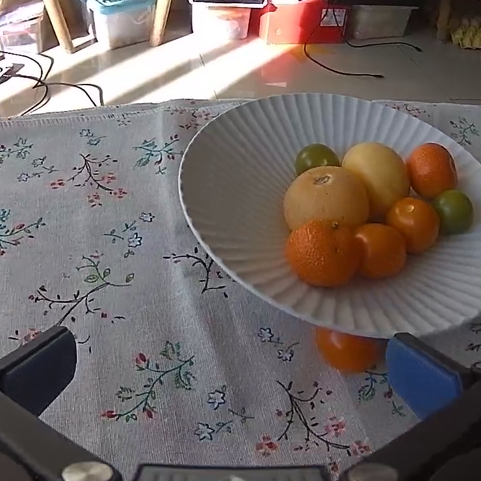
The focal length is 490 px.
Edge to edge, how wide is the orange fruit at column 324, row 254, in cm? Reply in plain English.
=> The span of the orange fruit at column 324, row 254 from edge to edge is 4.0 cm.
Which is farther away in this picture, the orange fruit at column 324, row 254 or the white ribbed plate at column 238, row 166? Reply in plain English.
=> Given the orange fruit at column 324, row 254 and the white ribbed plate at column 238, row 166, the farther one from the lens is the white ribbed plate.
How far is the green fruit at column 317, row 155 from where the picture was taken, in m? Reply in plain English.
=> Along the camera's viewing axis, the green fruit at column 317, row 155 is 0.307 m out.
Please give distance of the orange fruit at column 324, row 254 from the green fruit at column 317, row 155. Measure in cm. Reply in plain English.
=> The orange fruit at column 324, row 254 and the green fruit at column 317, row 155 sit about 9.3 cm from each other.
